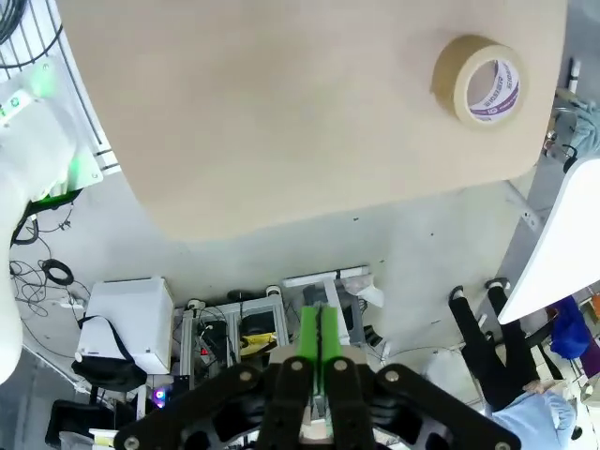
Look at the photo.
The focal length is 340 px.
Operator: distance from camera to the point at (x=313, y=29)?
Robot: 0.287 m
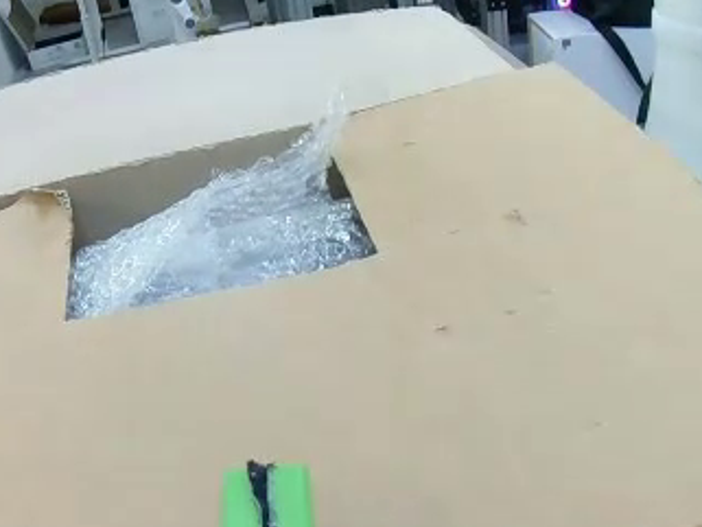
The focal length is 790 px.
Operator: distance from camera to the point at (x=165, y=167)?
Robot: 0.339 m
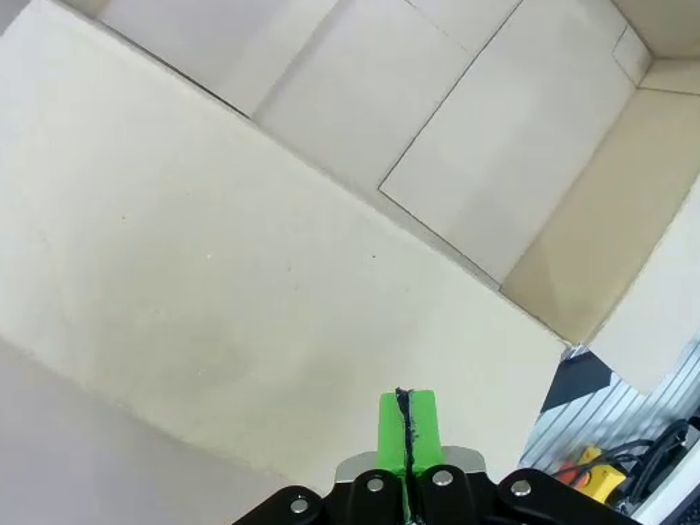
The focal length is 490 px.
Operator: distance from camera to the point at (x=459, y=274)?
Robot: 0.246 m
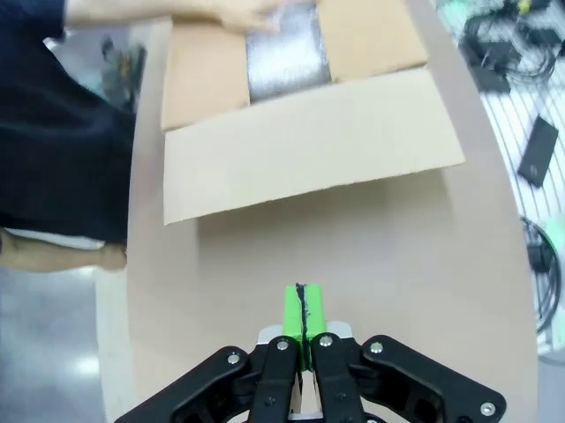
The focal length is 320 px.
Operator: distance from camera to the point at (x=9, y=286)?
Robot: 1.843 m
